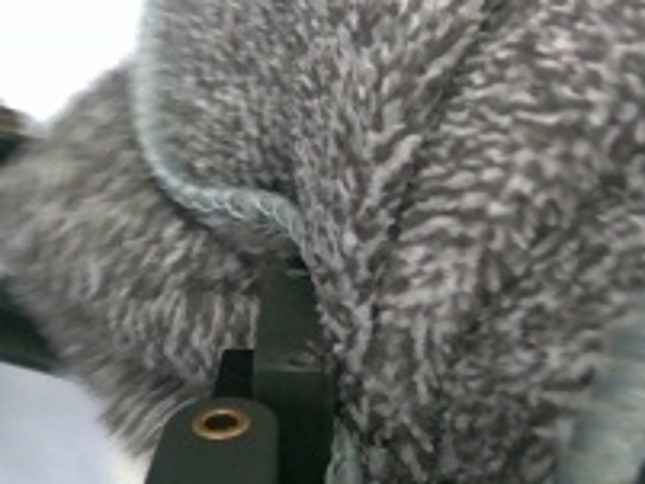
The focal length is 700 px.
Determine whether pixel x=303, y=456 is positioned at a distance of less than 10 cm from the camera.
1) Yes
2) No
1
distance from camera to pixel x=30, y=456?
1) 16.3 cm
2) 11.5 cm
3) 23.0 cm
3
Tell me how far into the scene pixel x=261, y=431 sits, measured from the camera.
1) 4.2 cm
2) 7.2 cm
2
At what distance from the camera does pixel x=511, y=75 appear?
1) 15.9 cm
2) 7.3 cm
2
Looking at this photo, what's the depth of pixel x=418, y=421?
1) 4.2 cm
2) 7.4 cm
2
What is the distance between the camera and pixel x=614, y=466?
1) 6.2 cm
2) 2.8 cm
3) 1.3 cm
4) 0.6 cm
1
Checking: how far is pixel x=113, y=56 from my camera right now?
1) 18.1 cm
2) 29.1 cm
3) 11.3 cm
2
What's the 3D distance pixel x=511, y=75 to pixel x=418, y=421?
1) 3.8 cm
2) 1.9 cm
1
